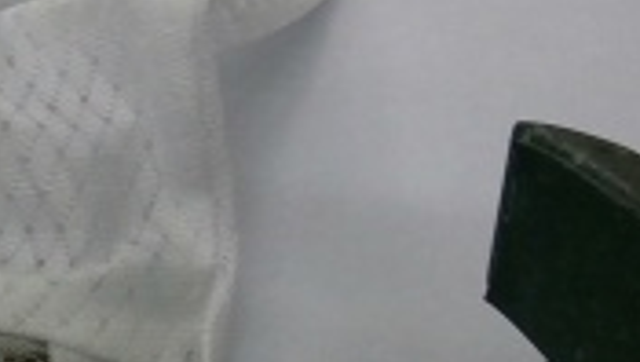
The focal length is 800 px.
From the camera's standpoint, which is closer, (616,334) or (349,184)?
(616,334)

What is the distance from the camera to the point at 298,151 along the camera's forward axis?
0.185 metres

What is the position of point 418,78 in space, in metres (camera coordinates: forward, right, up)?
(0.199, 0.023, 0.025)

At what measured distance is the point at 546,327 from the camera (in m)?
0.098

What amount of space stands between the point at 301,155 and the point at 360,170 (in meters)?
0.014

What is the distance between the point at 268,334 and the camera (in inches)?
6.07

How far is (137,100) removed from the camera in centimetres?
13.9

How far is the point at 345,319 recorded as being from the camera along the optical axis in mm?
157

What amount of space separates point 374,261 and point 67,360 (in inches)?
2.49

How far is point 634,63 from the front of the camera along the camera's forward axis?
20.1 cm

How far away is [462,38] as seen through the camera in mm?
209

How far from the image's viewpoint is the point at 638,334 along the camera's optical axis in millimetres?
85

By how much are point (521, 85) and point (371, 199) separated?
4.9cm

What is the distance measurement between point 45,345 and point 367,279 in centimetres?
6.3

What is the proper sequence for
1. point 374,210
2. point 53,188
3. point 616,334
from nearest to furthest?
point 616,334, point 53,188, point 374,210

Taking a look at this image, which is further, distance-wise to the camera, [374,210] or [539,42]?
[539,42]

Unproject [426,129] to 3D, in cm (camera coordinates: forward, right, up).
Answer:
(18.9, 2.3, 1.2)

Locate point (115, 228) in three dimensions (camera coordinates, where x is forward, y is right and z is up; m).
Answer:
(0.141, -0.037, -0.009)

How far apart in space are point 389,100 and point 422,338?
6.2cm

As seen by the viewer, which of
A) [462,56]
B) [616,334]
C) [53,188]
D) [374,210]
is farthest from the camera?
[462,56]

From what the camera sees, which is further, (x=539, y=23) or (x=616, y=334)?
(x=539, y=23)

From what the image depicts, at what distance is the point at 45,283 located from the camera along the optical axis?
5.59 inches
